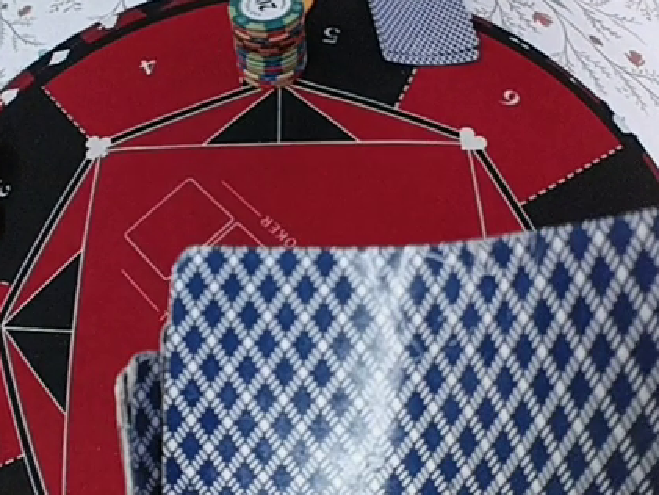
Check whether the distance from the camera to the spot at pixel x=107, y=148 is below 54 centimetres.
yes

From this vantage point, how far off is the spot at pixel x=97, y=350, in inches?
9.1 inches

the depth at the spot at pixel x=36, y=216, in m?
0.257 metres

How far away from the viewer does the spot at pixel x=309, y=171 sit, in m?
0.271 metres

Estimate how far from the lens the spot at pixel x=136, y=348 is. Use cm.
23.3 centimetres

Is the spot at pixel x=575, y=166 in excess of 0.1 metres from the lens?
yes

